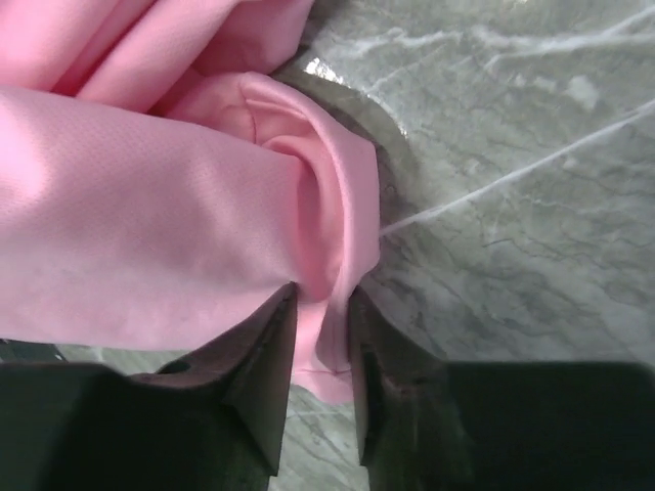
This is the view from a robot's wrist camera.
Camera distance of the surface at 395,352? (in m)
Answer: 0.085 metres
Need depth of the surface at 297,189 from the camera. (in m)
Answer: 0.136 metres
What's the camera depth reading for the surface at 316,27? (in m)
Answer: 0.134 metres
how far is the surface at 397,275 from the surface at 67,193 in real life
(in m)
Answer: 0.108 metres
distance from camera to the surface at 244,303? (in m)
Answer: 0.154 metres
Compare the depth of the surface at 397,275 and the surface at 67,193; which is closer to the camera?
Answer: The surface at 67,193
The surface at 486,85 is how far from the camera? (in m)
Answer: 0.115 metres
